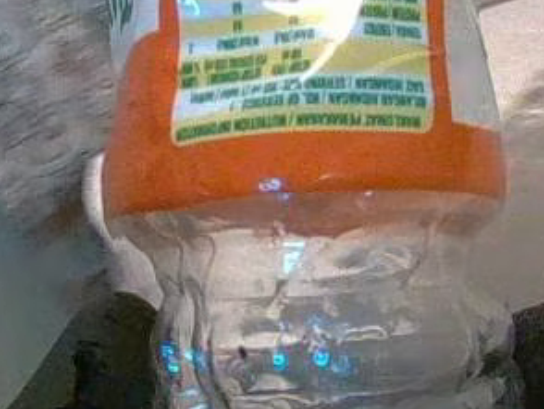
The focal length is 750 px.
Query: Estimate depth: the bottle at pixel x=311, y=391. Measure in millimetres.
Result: Somewhere near 78 millimetres.
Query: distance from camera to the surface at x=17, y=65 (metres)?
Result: Approximately 0.670 metres.
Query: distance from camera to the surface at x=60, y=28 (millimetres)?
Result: Around 685 millimetres.
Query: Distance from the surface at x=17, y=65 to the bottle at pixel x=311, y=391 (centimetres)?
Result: About 65.0 centimetres.
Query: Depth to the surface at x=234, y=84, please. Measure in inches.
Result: Roughly 3.0 inches from the viewpoint.
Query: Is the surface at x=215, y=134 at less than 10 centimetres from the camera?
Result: yes
